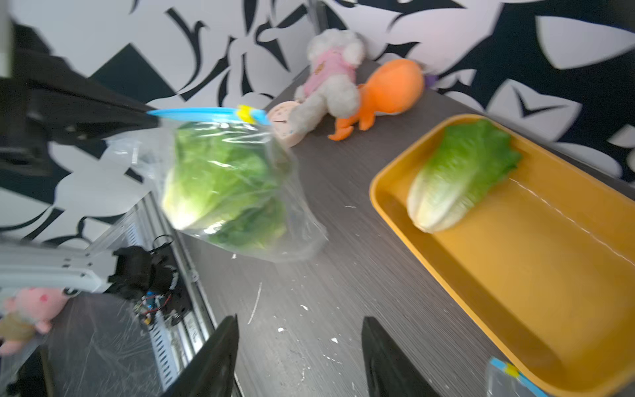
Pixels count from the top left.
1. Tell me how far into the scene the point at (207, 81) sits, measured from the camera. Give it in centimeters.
The camera is 63.1 centimeters from the point at (207, 81).
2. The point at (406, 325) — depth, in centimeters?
The point at (406, 325) sits about 36.9 centimeters away.
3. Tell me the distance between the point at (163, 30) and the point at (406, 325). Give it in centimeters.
I get 76.4 centimeters.
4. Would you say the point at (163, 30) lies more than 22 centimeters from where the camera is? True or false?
true
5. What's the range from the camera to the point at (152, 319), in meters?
Its depth is about 0.511 meters.
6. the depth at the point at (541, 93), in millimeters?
Estimated at 378 millimeters.
